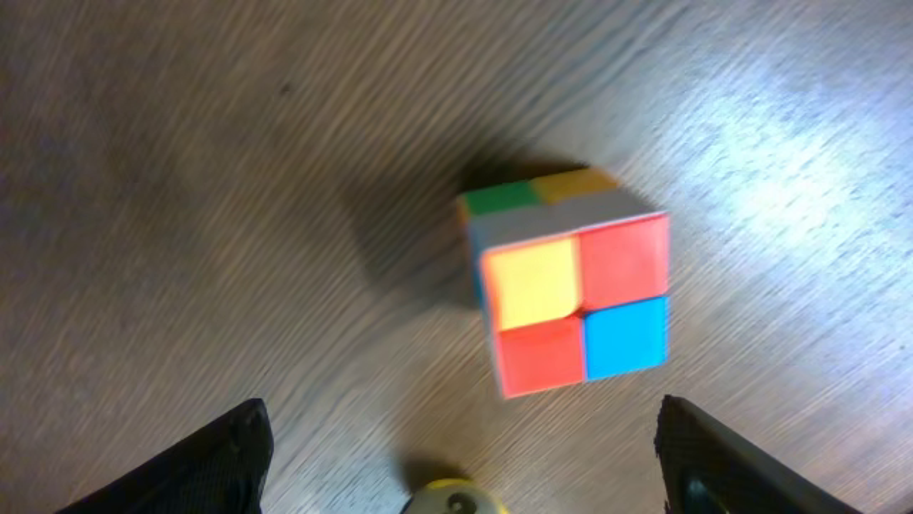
i wonder if the cube at (565, 234) is wider than 0.023m
Return a boolean.

true

What's the depth of the cube at (565, 234) in this frame?

0.119m

